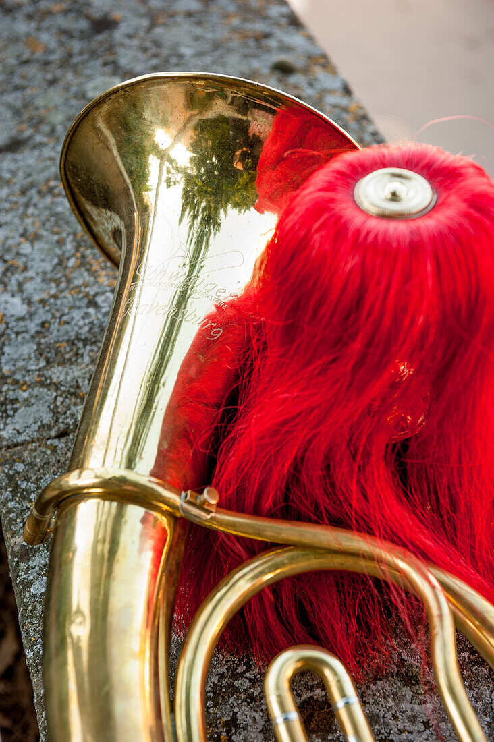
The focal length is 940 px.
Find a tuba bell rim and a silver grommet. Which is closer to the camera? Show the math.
Tuba bell rim: at (175, 78), depth ≈ 83.1 cm
Silver grommet: at (395, 193), depth ≈ 67.1 cm
Comparison: 67.1 < 83.1
Answer: silver grommet
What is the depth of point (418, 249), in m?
0.65
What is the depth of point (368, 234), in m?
0.66
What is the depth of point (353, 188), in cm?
69.4
